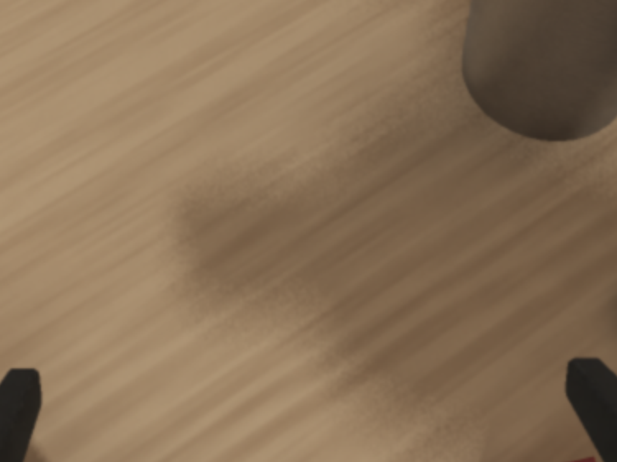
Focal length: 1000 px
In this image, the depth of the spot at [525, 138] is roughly 12.4 in.
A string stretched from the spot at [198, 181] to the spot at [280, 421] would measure 3.1 in.
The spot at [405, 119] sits 12.4 in from the camera.
